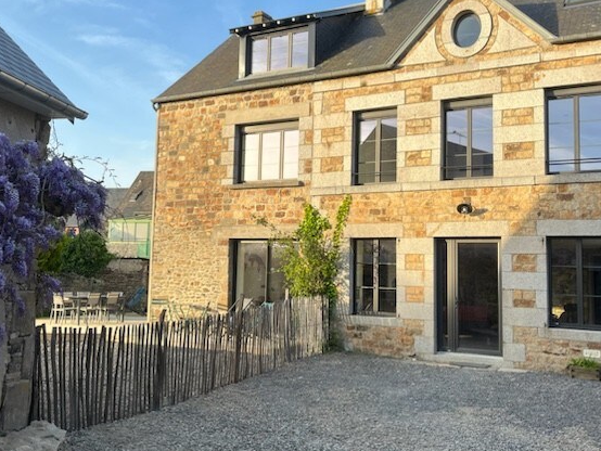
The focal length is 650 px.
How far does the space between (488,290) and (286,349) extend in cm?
387

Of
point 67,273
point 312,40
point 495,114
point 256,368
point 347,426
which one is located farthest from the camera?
point 67,273

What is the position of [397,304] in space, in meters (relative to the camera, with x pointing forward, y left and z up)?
(12.47, -1.84, -1.49)

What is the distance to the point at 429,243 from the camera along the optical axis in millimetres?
12197

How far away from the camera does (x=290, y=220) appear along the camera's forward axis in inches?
537

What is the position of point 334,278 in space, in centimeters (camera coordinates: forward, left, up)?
(1296, -67, -104)

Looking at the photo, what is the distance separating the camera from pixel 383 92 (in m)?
12.9

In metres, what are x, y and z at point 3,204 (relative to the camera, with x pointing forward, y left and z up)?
(4.83, 2.26, 0.16)

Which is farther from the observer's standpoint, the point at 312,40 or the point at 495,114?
the point at 312,40

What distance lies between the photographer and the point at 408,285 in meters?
12.4

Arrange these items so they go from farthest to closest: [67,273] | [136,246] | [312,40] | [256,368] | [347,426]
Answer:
[136,246] > [67,273] > [312,40] > [256,368] > [347,426]

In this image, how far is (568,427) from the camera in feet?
24.9

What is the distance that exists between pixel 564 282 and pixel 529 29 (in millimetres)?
4498

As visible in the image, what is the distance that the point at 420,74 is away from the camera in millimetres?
12534

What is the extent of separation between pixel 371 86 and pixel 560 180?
13.3 feet

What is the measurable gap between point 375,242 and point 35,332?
808 cm

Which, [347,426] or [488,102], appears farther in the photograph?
[488,102]

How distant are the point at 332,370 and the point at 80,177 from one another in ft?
20.9

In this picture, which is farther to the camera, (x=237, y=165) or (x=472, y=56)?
(x=237, y=165)

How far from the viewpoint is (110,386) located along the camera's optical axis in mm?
6671

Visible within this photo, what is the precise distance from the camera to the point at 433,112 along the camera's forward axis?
12.4 m

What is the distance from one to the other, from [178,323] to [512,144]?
22.8 feet

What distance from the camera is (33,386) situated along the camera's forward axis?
5887 mm
